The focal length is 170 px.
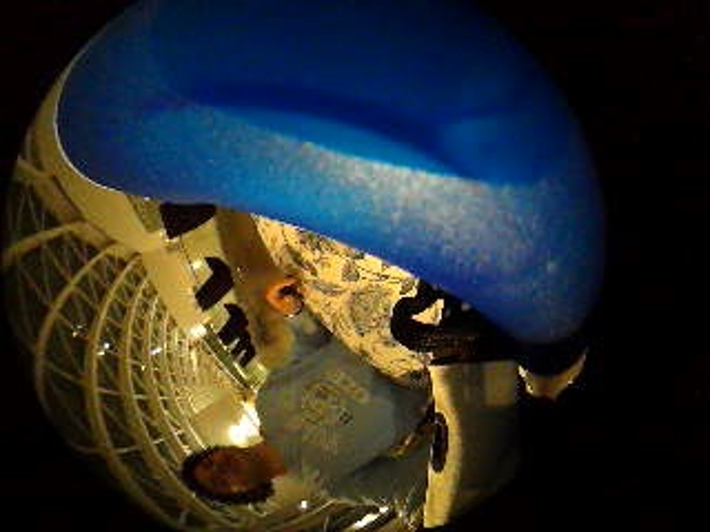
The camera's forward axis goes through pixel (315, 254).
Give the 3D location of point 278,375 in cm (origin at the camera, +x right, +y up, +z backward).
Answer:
(-12.3, -41.1, -49.4)

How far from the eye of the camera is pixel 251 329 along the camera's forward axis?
4.39 meters

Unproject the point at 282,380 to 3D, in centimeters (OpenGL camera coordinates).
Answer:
(-10.3, -40.6, -46.6)

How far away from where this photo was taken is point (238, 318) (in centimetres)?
368.0

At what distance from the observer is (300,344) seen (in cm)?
53.1

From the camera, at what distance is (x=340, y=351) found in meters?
0.47

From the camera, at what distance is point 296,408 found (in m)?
0.37

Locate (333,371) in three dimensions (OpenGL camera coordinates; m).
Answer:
(0.053, -0.330, -0.421)

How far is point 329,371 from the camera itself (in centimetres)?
42.7

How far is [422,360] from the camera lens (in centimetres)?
22.0

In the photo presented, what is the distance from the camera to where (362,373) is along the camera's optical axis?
384 mm

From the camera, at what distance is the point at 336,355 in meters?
0.46
